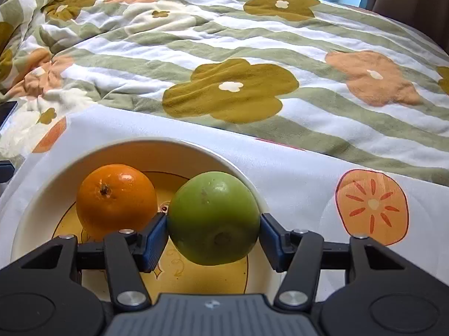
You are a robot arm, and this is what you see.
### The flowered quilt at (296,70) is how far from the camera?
24.9 in

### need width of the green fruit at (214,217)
1.8 in

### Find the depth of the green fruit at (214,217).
4.8 in

